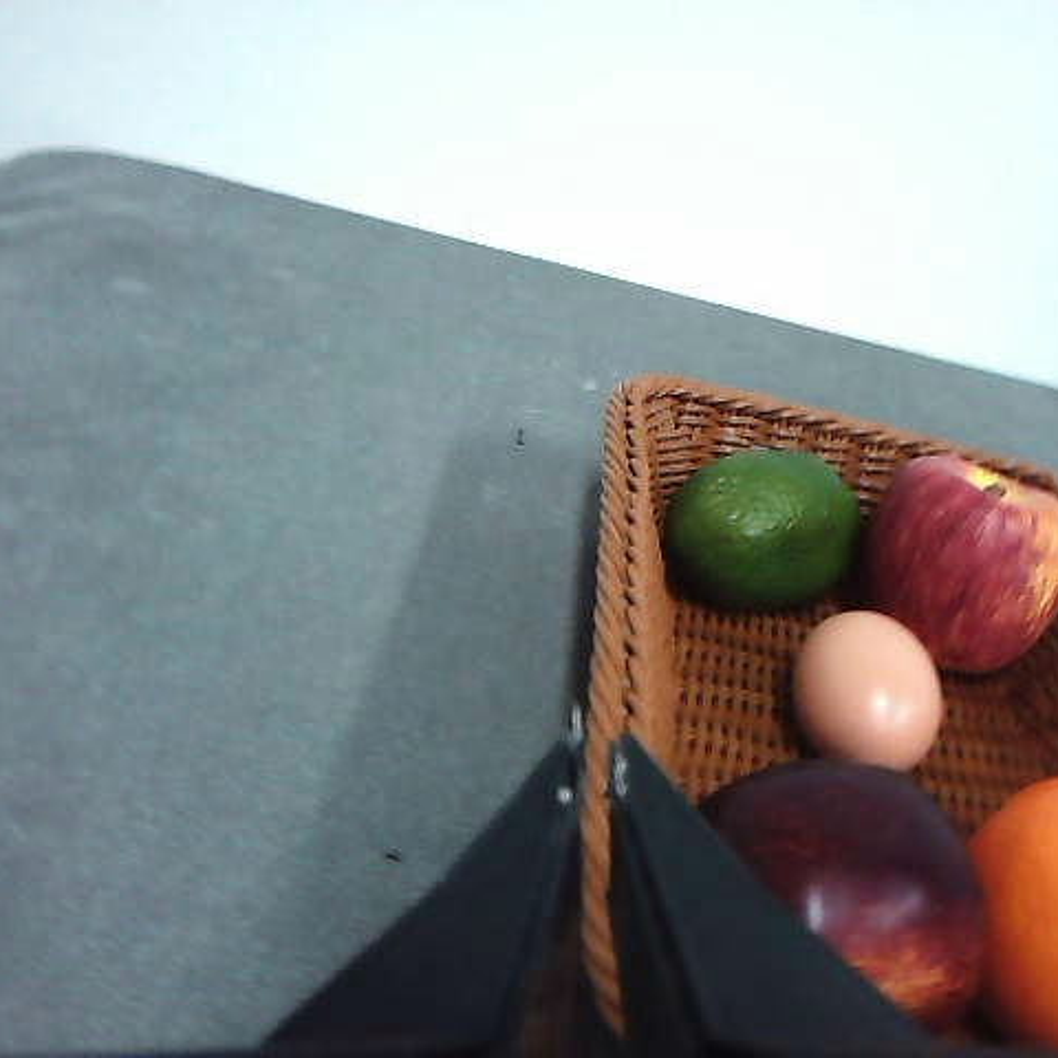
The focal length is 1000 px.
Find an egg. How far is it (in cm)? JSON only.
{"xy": [869, 691], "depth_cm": 29.2}
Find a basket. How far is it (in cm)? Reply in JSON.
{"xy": [633, 598], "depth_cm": 26.7}
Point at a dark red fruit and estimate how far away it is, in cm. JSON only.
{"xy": [851, 878], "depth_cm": 19.9}
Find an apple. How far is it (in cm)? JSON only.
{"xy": [970, 560], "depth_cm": 33.7}
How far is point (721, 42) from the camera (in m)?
0.639
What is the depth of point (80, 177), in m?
0.635
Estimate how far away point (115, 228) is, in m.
0.578
